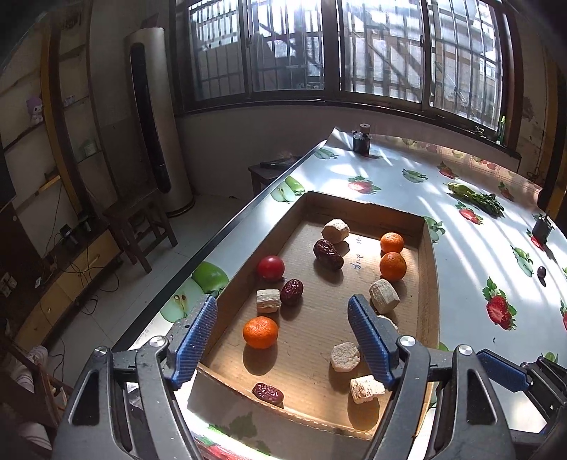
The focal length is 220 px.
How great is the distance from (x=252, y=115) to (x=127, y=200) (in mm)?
1044

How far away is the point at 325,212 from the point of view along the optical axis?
351 mm

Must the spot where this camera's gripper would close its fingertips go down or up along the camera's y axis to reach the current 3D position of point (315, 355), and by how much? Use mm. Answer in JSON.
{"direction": "down", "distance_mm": 74}

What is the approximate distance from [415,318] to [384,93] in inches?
56.53

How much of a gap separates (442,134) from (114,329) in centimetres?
224.2

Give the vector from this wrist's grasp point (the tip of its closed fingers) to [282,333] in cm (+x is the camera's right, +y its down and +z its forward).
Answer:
(0.0, 6.0, 7.1)

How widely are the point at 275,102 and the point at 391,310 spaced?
1443 millimetres

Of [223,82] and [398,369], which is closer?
[398,369]

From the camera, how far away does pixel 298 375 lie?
0.548ft

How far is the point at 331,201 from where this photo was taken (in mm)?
339

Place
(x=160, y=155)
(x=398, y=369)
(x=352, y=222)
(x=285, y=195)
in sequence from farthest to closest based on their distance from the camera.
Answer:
(x=160, y=155)
(x=285, y=195)
(x=352, y=222)
(x=398, y=369)

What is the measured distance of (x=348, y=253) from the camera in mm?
282

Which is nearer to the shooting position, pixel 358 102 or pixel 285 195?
pixel 285 195

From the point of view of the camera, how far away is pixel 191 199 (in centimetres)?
189.2

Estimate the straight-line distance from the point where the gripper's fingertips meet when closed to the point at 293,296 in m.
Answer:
0.096

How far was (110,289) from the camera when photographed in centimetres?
113.7

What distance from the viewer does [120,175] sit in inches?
52.71

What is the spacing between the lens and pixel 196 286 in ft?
0.760

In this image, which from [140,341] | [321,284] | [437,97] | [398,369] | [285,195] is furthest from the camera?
[437,97]

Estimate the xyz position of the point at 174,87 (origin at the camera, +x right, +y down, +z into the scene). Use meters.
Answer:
(-0.949, -1.331, 1.397)

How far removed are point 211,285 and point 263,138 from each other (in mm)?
1419

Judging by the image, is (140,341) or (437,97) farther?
(437,97)

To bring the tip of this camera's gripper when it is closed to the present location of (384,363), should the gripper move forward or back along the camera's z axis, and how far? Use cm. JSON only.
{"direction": "back", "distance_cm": 6.6}

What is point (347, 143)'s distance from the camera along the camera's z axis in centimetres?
65.2

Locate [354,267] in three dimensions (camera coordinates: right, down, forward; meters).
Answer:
(0.090, 0.036, 0.262)

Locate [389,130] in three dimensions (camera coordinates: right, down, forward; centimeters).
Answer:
(63.2, -64.2, 106.7)

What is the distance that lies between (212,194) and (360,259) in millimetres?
1924
